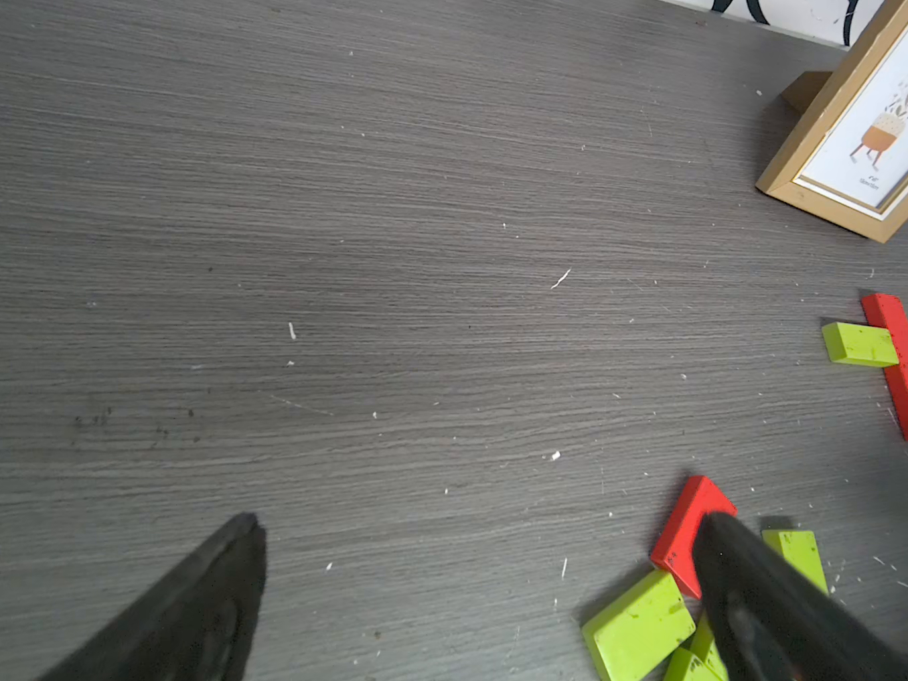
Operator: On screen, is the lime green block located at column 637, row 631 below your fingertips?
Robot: Yes
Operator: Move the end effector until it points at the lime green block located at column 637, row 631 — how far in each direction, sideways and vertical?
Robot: Right: 8.9 centimetres / down: 17.9 centimetres
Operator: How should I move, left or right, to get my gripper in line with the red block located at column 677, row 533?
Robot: Right
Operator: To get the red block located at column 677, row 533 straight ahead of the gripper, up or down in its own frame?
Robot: Down
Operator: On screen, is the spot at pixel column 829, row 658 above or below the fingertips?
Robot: Below
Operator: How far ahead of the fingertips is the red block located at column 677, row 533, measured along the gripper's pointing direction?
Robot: 11.7 centimetres
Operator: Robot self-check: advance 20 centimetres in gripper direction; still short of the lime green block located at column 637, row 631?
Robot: No
